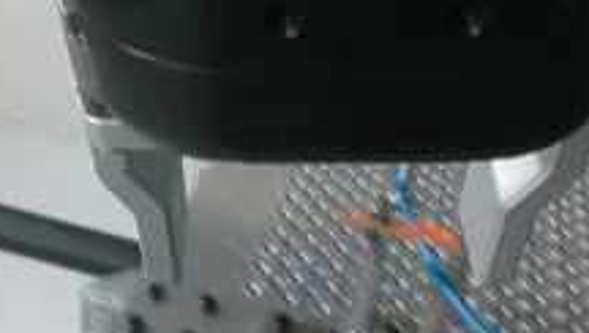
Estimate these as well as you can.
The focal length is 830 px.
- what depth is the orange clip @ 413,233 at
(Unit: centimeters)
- 53.7 cm.
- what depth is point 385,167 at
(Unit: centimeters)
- 60.0 cm.
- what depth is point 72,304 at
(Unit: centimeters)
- 141.5 cm.
